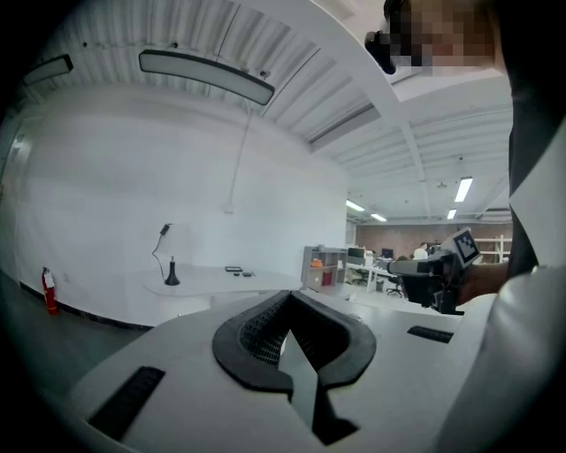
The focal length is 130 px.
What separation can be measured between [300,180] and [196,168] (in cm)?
126.3

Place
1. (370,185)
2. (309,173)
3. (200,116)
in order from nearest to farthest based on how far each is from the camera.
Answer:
(200,116)
(309,173)
(370,185)

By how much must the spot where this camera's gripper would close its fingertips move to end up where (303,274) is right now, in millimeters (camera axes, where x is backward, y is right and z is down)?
(-1645, 240, 610)

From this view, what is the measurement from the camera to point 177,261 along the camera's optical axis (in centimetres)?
99.5

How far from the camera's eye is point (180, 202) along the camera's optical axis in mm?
1021

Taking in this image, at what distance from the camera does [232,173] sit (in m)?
1.28

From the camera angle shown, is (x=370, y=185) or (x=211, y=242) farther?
(x=370, y=185)

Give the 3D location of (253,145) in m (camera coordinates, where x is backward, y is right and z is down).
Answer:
(-1.402, -0.377, -0.945)

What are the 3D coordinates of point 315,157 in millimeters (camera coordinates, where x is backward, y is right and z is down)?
(-1963, 471, -1104)

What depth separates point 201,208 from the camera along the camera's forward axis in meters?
1.12

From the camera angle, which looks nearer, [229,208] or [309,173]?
[229,208]

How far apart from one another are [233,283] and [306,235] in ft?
3.90

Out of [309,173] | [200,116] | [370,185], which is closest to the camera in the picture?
[200,116]

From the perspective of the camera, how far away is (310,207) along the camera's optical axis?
1884 millimetres

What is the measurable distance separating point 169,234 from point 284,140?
5.653 ft

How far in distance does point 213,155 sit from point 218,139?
8.03 inches

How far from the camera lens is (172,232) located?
62.3 cm

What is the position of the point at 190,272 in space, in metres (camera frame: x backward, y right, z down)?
(-0.888, -0.744, 0.367)

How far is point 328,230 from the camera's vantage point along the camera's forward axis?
2.10 meters

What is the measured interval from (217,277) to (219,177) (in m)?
0.94

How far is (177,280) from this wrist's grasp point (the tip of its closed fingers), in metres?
0.94

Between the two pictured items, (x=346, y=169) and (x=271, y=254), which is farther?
(x=346, y=169)

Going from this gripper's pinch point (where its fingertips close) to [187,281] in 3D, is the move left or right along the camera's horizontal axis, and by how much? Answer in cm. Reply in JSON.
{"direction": "left", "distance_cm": 66.0}

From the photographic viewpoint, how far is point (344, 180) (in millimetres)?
2409

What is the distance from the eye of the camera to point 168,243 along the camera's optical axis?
0.60 metres

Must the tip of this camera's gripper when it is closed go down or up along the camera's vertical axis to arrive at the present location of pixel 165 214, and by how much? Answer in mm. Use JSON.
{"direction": "up", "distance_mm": 157}

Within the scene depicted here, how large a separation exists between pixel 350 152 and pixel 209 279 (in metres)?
2.58
